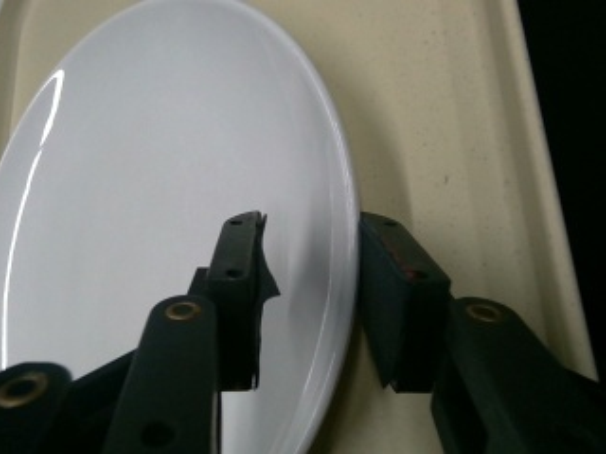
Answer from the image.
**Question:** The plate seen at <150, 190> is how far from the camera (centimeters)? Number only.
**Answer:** 18.9

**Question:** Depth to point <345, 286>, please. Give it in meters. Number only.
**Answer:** 0.101

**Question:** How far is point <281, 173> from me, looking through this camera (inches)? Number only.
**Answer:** 5.7

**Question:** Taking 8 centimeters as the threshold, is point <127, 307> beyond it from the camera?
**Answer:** yes

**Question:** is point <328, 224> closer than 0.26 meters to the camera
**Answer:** yes

